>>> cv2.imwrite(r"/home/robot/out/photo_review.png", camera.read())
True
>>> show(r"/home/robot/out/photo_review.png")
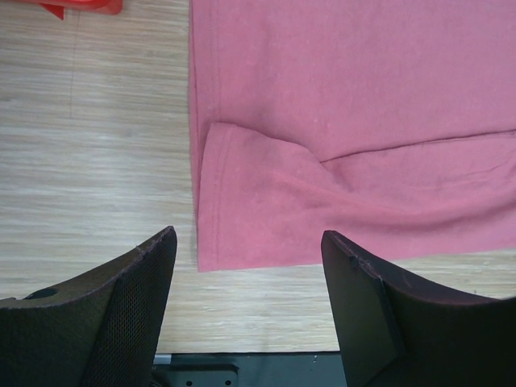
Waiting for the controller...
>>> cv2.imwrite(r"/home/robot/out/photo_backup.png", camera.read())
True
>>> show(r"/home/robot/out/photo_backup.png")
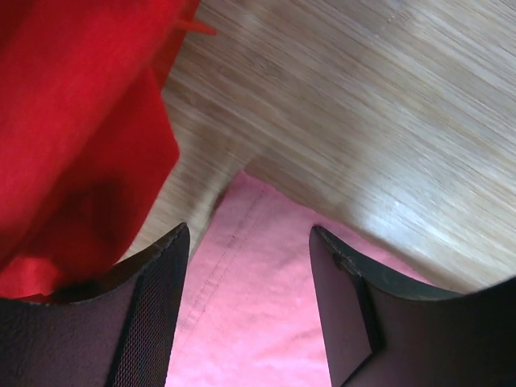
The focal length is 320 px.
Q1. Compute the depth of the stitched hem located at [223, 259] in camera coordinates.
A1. 171mm

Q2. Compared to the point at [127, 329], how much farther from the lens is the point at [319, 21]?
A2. 47mm

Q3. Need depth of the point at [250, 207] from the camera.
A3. 157mm

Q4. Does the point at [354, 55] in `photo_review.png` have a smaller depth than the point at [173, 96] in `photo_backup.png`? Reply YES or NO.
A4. NO

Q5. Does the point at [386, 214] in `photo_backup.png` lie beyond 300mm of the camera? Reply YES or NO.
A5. NO

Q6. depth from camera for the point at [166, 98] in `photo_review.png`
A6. 275mm

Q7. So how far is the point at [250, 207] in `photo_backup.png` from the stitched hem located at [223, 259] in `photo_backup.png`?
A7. 36mm

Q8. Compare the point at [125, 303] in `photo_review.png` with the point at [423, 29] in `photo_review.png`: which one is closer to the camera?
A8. the point at [125, 303] in `photo_review.png`

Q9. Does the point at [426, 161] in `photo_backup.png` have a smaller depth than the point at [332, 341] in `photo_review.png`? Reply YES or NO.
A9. YES

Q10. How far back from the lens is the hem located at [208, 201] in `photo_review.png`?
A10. 294mm

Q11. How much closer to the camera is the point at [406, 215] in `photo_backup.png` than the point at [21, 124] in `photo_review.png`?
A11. 123mm

